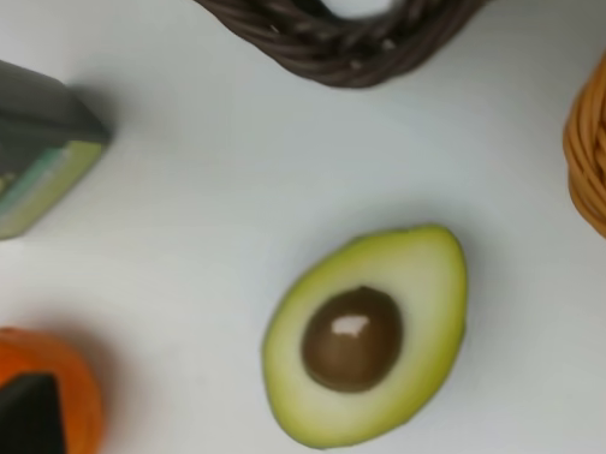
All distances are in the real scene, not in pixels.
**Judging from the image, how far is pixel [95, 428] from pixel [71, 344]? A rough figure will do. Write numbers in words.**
forty millimetres

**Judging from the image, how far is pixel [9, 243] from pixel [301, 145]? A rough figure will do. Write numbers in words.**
one hundred twenty-seven millimetres

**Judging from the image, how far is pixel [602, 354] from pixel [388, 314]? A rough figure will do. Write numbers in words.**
ninety-three millimetres

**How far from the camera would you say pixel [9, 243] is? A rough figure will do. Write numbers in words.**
three hundred five millimetres

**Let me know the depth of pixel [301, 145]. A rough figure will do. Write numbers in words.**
two hundred eighty-nine millimetres

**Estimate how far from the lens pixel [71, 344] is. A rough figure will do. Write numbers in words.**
three hundred four millimetres

